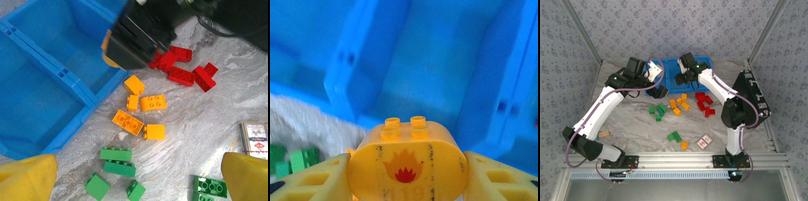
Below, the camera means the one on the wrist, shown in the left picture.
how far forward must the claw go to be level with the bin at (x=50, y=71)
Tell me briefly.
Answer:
21.5 cm more.
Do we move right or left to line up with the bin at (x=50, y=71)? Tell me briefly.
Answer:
left
